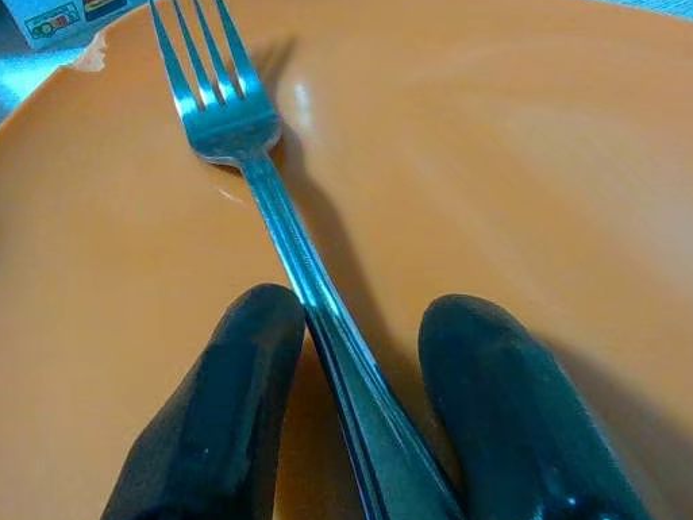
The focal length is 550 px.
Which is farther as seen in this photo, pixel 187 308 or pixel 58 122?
pixel 58 122

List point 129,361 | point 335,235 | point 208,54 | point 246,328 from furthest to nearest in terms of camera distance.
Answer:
point 208,54
point 335,235
point 129,361
point 246,328

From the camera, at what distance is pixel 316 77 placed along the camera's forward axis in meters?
0.153

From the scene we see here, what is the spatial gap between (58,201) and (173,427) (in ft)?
0.309

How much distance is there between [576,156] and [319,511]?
0.095 meters

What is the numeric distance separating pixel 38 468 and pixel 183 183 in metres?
0.071

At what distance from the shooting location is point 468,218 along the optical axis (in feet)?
0.407

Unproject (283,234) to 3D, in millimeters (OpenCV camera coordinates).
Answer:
(-14, -6, 123)

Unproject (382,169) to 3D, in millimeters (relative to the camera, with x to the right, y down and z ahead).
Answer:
(9, -22, 137)

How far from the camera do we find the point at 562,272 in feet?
0.364

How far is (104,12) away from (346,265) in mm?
164

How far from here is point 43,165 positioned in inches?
5.55

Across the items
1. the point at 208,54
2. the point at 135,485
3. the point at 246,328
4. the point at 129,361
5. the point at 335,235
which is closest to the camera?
the point at 135,485

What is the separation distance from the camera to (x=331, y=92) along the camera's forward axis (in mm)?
150

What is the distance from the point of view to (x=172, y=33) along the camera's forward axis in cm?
16.1

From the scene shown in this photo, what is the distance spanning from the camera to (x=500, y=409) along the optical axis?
0.225ft

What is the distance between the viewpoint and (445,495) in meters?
0.081

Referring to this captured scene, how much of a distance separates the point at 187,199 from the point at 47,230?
3.5 centimetres

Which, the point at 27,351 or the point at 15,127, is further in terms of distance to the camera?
the point at 15,127

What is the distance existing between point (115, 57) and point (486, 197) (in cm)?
11.6

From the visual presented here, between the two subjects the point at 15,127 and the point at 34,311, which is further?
the point at 15,127

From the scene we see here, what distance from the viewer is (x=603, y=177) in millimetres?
123

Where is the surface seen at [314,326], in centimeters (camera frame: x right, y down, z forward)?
(-0.6, 1.3, 10.6)
